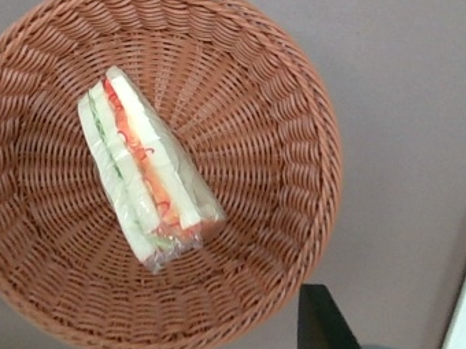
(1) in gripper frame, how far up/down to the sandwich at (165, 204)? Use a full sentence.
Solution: For the arm to point straight at the sandwich at (165, 204), its up/down shift in the gripper frame is 2.7 centimeters down.
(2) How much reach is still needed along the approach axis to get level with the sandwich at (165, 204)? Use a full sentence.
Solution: Depth-wise, along the approach, the sandwich at (165, 204) lies in front of the fingers by 16.7 centimeters.
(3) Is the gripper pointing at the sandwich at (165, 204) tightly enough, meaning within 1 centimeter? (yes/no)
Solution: No
